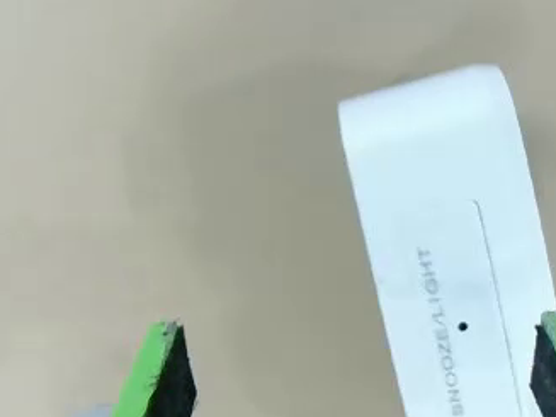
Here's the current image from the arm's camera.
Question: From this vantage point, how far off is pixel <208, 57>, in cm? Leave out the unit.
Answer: 23.9

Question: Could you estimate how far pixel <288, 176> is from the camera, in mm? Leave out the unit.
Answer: 236

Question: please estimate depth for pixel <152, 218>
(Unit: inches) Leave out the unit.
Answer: 9.7

